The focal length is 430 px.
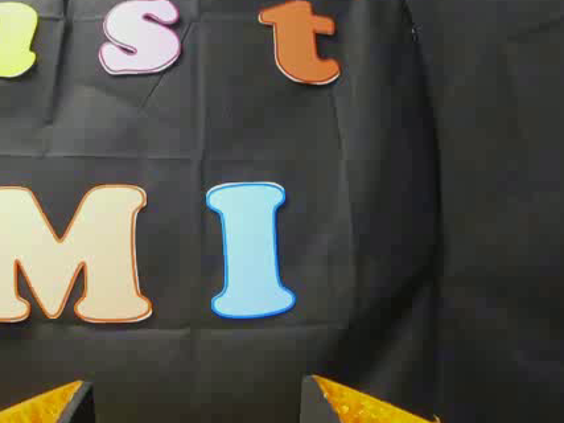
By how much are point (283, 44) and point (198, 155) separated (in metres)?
0.40

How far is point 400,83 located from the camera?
1000 mm

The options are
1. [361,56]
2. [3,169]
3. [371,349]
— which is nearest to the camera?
[3,169]

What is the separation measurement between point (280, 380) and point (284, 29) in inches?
35.98

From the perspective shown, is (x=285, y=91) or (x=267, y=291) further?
(x=285, y=91)

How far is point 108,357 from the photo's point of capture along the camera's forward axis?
70.7cm

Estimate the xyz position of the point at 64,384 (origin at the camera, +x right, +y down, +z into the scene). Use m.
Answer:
(-0.403, 0.391, 0.673)

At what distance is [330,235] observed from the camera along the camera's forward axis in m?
0.86

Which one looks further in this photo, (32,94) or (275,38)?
(275,38)

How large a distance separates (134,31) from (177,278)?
0.65 m

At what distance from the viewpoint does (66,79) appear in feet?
2.58

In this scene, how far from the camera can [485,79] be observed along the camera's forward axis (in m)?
0.83

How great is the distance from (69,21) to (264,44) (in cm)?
48.5

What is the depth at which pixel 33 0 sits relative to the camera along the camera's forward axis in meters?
0.80

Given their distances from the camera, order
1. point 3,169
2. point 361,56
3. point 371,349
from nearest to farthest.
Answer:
1. point 3,169
2. point 371,349
3. point 361,56

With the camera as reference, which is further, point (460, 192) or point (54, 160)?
point (460, 192)

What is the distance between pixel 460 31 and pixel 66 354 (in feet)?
3.97

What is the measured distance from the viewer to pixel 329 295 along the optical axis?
0.84m

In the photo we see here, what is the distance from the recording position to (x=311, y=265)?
0.84 meters

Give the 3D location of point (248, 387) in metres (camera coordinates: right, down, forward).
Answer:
(-0.052, 0.398, 0.769)

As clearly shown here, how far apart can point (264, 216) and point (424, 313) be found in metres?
0.45

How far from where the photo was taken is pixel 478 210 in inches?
32.93

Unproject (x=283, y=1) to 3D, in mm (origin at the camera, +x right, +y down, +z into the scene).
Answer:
(26, -627, 995)
